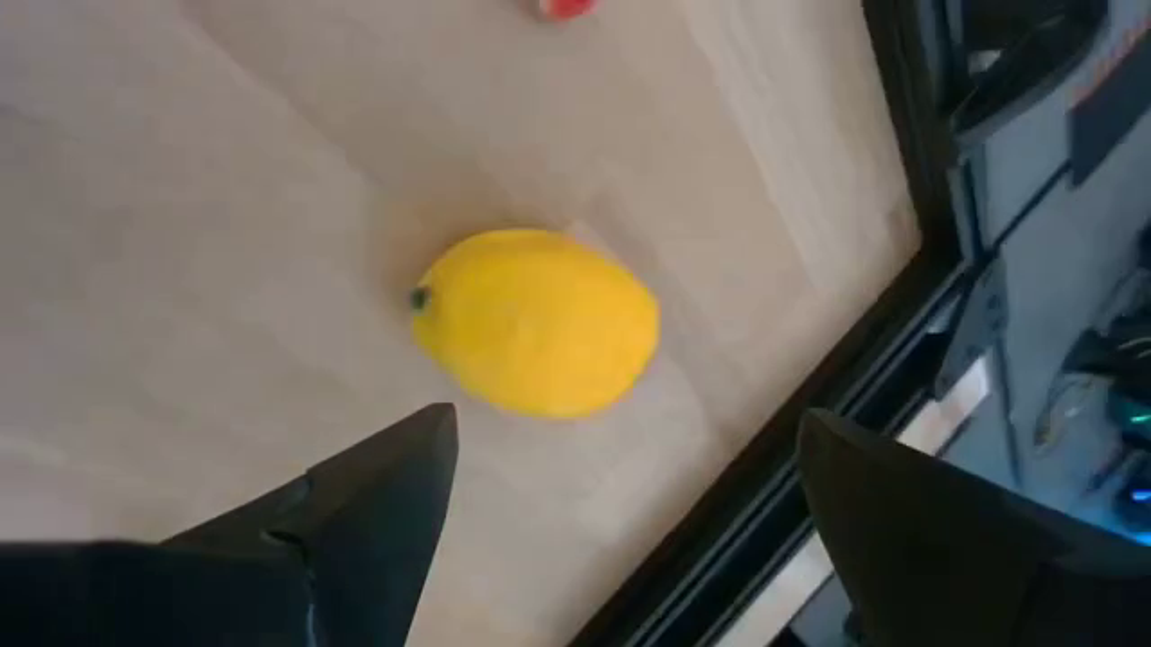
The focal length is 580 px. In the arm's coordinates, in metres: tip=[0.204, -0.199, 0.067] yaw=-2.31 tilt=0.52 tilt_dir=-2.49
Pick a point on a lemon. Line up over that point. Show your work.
Lemon: pixel (536, 320)
Going straight down, the gripper lands at: (540, 338)
Gap right in the image ~ 0.000 m
Gap up in the image ~ 0.004 m
Image right, in the arm's axes = (cos(yaw), sin(yaw)) = (cos(-2.31), sin(-2.31)) = (-0.674, -0.739)
Image up, in the arm's axes = (-sin(yaw), cos(yaw)) = (0.739, -0.674)
Move = gap right * image right + gap up * image up = 0.000 * (-0.674, -0.739) + 0.004 * (0.739, -0.674) = (0.003, -0.003) m
Target = tip + move = (0.204, -0.199) + (0.003, -0.003) = (0.207, -0.202) m
Distance to move = sqrt(0.003**2 + (-0.003)**2) = 0.004 m
Lined up before moving (within 0.02 m)? 0.004 < 0.02, so yes
